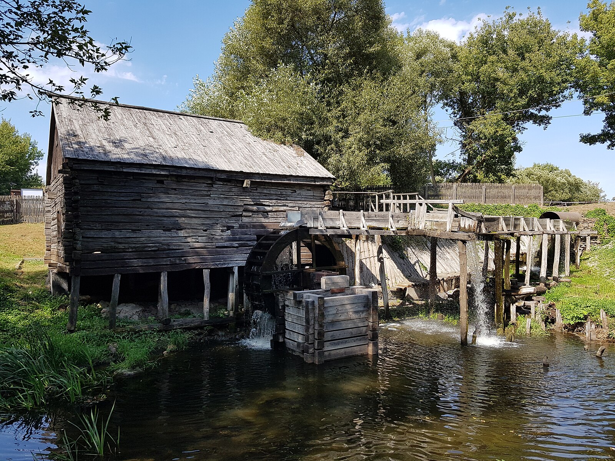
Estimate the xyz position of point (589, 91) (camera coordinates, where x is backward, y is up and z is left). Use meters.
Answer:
(-25.31, 8.36, -16.90)

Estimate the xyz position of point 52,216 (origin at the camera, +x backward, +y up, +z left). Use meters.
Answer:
(-15.40, 0.53, 9.31)

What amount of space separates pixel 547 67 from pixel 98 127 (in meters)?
25.4

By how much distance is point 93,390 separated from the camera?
8.52 meters

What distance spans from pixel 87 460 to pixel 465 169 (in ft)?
99.3

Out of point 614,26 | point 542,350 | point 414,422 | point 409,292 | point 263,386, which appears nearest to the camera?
point 414,422

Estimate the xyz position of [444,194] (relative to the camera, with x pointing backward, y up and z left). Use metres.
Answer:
(-27.00, 2.30, -8.80)

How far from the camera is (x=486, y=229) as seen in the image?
13.1 metres

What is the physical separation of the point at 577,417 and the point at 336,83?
19.3 metres

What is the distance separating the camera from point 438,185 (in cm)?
2703

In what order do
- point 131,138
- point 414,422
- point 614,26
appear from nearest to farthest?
point 414,422
point 131,138
point 614,26

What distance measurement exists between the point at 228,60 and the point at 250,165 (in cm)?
1376

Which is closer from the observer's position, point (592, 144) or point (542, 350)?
point (542, 350)

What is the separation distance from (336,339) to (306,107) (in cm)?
1205

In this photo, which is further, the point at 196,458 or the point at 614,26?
the point at 614,26

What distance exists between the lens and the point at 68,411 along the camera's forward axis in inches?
295

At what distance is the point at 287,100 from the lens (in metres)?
19.3

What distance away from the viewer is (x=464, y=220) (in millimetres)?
12273

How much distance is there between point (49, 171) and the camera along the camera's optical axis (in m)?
16.5

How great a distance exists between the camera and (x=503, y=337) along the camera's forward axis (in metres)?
13.1

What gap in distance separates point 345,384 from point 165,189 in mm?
8022

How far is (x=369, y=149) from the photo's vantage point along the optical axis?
20.3 meters

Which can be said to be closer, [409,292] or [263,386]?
[263,386]
